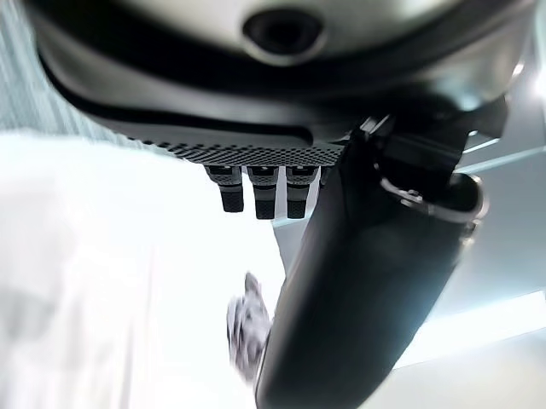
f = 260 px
quick check: the spot at pixel 273,369 or the spot at pixel 68,381 closer to cam? Answer in JSON.
Answer: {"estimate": "spot at pixel 273,369"}
camera to the spot at pixel 302,365 distance pls
(in centimeters) Answer in JSON.
Answer: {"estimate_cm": 7.5}
how far between the spot at pixel 52,325 and the spot at pixel 302,365
(in centimeters) Answer in JSON.
Answer: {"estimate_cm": 21.2}
Say whether the spot at pixel 340,227 is located less than 13 centimeters from the camera that shot this. Answer in JSON.
Answer: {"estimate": true}
Which one is closer to the lens, the spot at pixel 279,392 or the spot at pixel 52,325, in this image? Answer in JSON.
Answer: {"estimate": "spot at pixel 279,392"}
what is distance of the spot at pixel 309,163 to the camera
(in centimeters) Answer in JSON.
Answer: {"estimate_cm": 9.0}
Distance, the spot at pixel 68,381 to the spot at pixel 340,227, in centimeters? Answer in JSON.
Answer: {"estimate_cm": 24.9}
